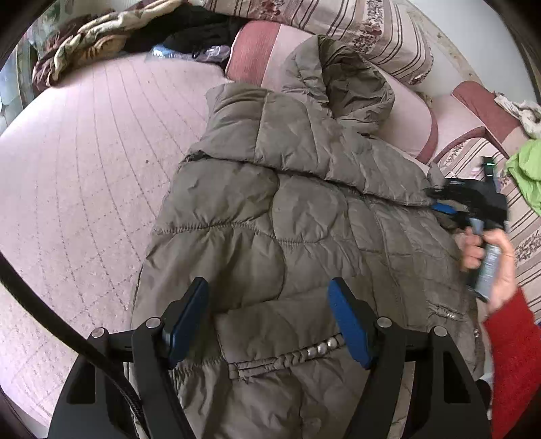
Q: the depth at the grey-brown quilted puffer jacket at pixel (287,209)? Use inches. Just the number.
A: 7.9
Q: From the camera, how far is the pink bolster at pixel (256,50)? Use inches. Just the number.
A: 16.2
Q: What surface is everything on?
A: A pale pinkish-beige textured sofa or bed
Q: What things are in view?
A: Quilted jacket, striped cushions, patterned scarf, dark cloth, hand holding a dark device, gripper jaws
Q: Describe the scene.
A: A grey-brown quilted jacket is spread out on a pale pinkish-beige upholstered surface, with pink and striped cushions behind it. At the right, a hand in a red sleeve holds a dark device near the jacket, while two dark gripper jaws reach in from the bottom. A patterned scarf and dark cloth lie at the top left.
